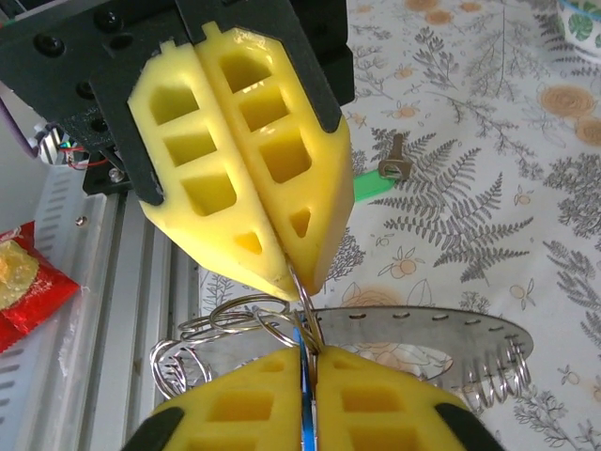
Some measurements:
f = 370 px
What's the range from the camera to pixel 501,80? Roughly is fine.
In this image, the depth of pixel 501,80 is roughly 0.33 metres.
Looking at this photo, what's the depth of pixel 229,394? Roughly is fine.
From where the picture was taken, pixel 229,394 is about 0.07 metres away.
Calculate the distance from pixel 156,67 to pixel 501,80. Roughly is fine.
In the real scene, pixel 156,67 and pixel 501,80 are separated by 0.34 metres, point to point.
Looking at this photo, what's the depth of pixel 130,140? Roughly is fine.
Looking through the camera, pixel 130,140 is about 0.08 metres away.
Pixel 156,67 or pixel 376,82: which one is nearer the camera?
Of the two, pixel 156,67 and pixel 376,82, the one nearest the camera is pixel 156,67.
